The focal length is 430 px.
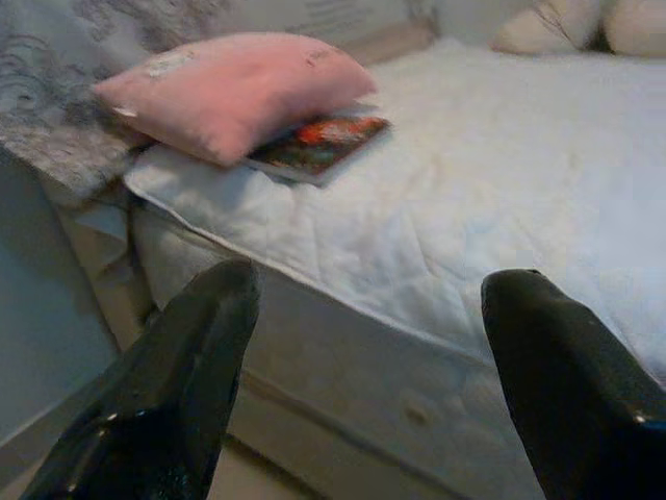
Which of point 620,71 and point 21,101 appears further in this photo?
point 620,71

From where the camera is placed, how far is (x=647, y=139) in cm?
60.6

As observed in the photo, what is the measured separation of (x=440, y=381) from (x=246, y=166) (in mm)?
376

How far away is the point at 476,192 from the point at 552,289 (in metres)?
0.436

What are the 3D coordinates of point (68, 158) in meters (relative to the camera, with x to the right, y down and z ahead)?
(-0.365, -0.128, 0.575)

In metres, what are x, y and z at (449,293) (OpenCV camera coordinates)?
(0.110, 0.040, 0.404)

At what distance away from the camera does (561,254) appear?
400 millimetres

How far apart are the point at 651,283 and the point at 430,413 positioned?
24.4cm

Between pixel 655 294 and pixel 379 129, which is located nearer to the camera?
pixel 655 294

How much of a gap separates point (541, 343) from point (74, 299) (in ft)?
3.232

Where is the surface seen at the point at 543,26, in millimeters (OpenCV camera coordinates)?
(582, -624, 1154)

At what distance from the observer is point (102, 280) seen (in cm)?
77.2

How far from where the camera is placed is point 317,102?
2.182ft

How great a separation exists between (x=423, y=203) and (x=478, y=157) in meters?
0.153

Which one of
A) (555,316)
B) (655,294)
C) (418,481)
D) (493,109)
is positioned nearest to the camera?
(555,316)

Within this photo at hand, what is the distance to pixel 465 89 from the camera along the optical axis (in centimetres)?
88.6

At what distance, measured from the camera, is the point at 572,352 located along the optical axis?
66 mm

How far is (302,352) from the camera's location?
53.7 cm

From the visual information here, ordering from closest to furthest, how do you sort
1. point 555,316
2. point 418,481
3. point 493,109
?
point 555,316, point 418,481, point 493,109

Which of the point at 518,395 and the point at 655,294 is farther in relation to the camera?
the point at 655,294

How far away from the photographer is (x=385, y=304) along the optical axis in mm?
432

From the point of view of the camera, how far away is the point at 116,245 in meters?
0.678
